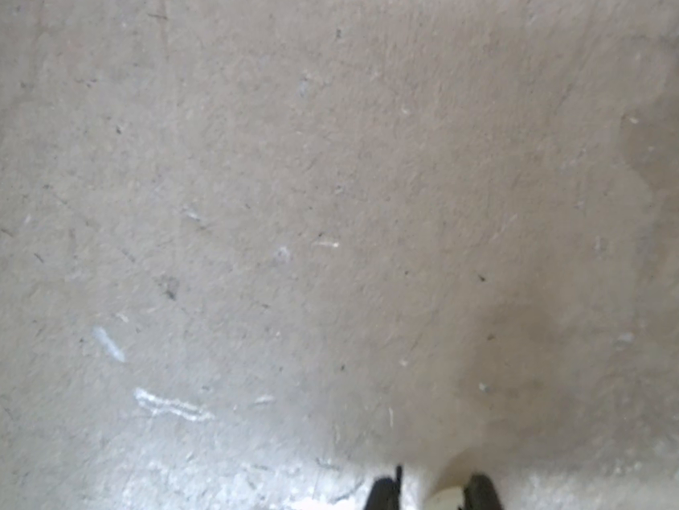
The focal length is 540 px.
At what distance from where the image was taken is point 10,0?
12.7 cm

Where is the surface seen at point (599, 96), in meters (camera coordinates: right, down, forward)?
(0.057, -0.032, 0.108)

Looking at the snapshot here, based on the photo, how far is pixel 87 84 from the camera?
0.417ft

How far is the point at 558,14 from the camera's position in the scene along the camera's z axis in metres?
0.107

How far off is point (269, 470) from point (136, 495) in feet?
0.102

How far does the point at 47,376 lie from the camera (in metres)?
0.137

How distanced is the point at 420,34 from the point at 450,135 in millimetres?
21

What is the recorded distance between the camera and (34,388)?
138 millimetres

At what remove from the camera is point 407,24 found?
113 millimetres

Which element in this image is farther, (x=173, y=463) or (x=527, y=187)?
(x=173, y=463)

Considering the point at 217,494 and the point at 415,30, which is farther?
the point at 217,494

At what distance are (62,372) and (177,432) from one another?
29mm

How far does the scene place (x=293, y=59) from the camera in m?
0.118

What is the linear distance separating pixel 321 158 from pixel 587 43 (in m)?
0.063

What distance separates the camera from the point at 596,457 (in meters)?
0.118

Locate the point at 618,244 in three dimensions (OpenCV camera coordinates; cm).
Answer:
(6.1, -0.2, 11.1)

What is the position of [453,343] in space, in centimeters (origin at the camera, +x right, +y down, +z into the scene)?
(2.6, 1.8, 12.0)

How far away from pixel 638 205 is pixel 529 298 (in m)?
0.031

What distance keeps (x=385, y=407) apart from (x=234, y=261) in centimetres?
4.5

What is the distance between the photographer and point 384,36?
0.114 metres
